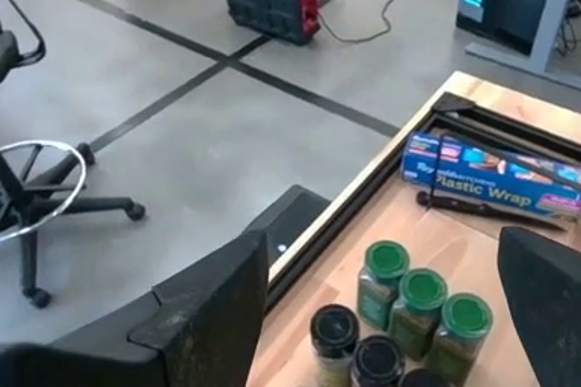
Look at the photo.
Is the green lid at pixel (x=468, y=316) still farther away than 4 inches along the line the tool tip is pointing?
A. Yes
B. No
A.
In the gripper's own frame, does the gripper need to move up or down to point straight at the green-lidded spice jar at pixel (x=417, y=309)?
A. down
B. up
A.
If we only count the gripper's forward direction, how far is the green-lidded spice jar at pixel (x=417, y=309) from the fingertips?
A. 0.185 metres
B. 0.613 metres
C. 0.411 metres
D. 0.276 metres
D.
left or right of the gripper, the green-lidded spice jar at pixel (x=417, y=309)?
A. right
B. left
A.
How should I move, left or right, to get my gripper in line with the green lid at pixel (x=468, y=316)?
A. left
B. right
B.
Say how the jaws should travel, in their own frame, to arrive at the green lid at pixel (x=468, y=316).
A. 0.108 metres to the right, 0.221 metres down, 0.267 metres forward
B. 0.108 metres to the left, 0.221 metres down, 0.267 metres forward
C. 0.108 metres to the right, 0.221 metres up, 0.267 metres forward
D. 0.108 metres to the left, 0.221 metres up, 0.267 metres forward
A.
